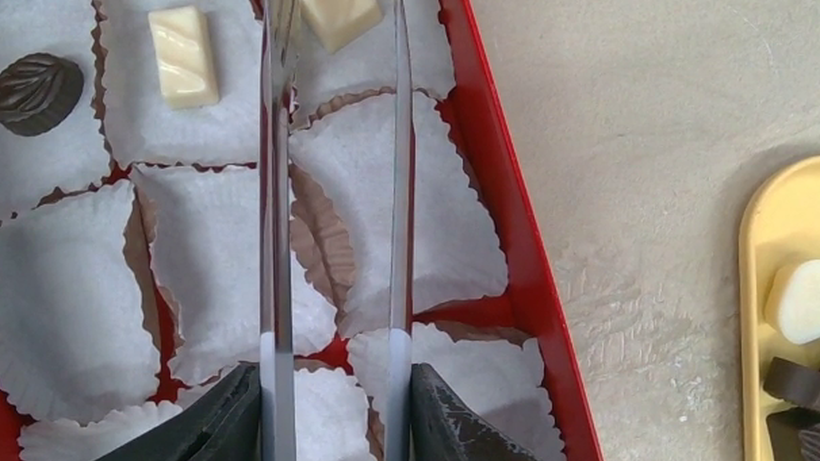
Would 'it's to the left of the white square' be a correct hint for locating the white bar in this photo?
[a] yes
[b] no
a
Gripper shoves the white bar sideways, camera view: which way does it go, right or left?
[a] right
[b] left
b
